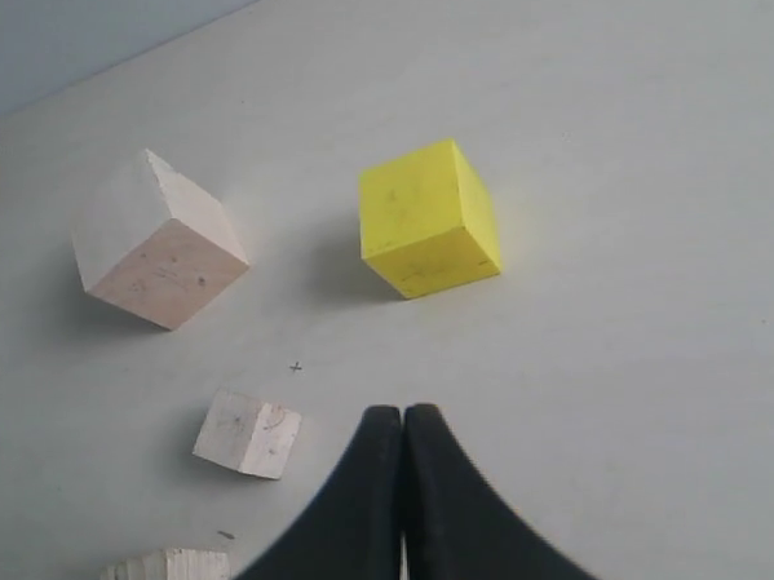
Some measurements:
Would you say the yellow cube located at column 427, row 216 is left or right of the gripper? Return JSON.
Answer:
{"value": "right"}
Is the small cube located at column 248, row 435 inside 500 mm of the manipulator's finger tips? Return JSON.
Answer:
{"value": true}
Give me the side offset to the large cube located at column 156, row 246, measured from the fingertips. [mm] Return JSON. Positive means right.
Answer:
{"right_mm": -152}
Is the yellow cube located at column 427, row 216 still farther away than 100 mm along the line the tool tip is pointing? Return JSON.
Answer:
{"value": true}
